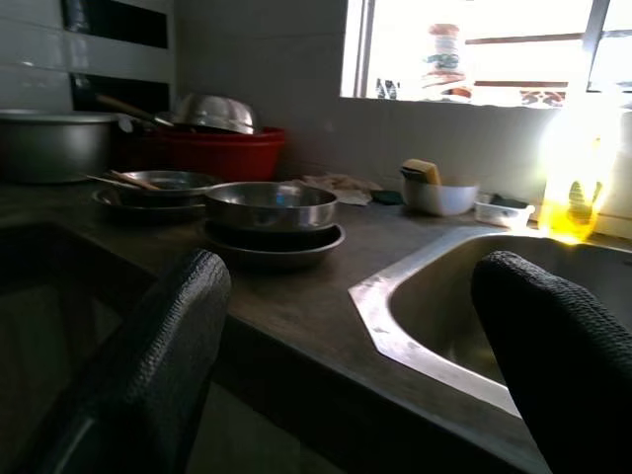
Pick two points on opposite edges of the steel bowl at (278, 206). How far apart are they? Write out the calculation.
Real size ≈ 13.7 cm
Endpoints: (205, 203), (335, 210)
Size in pixels = √((335 − 205)² + (210 − 203)²) = 130 px
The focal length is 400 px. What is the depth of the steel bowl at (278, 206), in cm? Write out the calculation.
Depth = focal length × real size / size in pixels = 400 × 13.7 / 130 = 42.2 cm
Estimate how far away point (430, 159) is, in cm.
80.5
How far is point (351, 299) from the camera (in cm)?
36.3
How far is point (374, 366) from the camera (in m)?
0.267
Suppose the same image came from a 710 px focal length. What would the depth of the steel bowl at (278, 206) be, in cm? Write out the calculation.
Depth = focal length × real size / size in pixels = 710 × 13.7 / 130 = 74.8 cm
